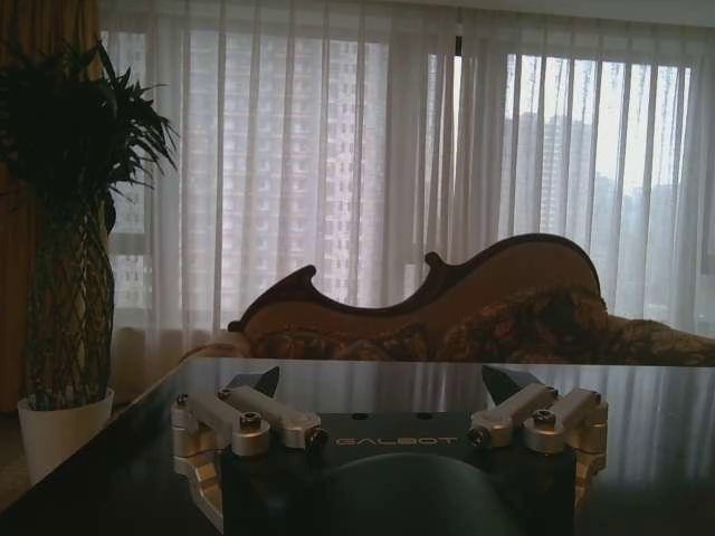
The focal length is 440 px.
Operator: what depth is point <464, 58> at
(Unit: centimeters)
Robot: 254.6 cm.
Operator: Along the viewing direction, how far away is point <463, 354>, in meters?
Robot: Roughly 1.692 m.
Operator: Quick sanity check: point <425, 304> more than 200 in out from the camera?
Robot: no
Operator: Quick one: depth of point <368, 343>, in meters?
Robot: It's 1.720 m away.
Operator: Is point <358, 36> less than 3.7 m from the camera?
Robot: yes
